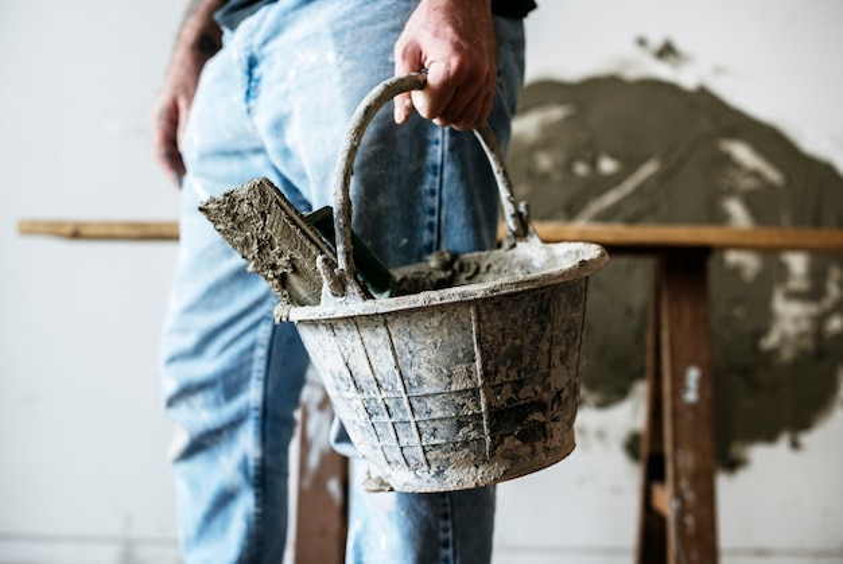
> How far does the camera sit from the bucket rim? No need to be exact.
4 ft.
> Longest visible extent of the bucket rim? No need to be exact.
1 ft.
